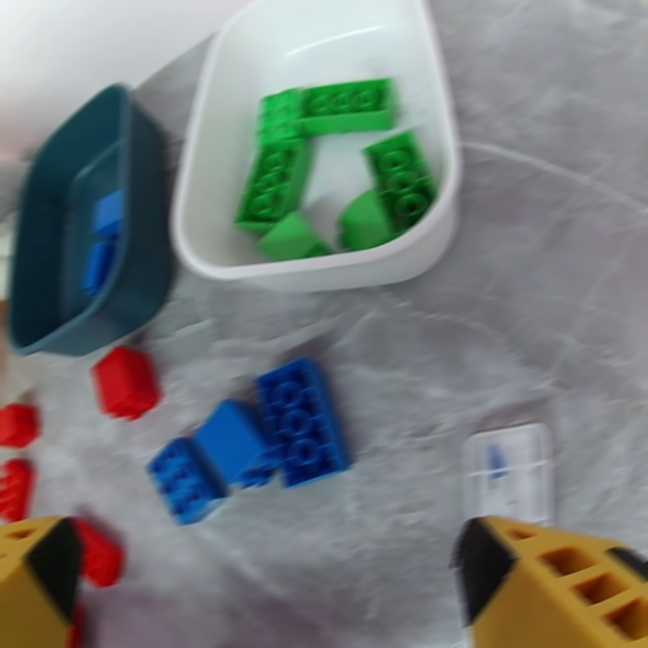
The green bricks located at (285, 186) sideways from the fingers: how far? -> 0.4 inches right.
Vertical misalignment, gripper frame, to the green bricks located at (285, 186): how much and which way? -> 1.5 inches up.
